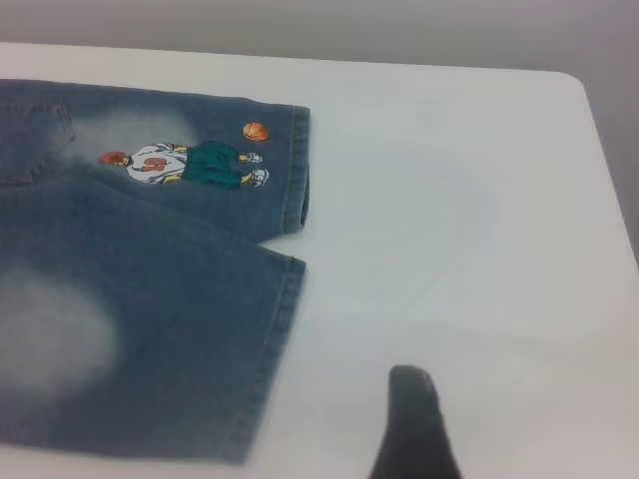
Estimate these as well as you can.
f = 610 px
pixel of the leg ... (131, 340)
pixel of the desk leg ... Not visible.
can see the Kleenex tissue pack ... No.
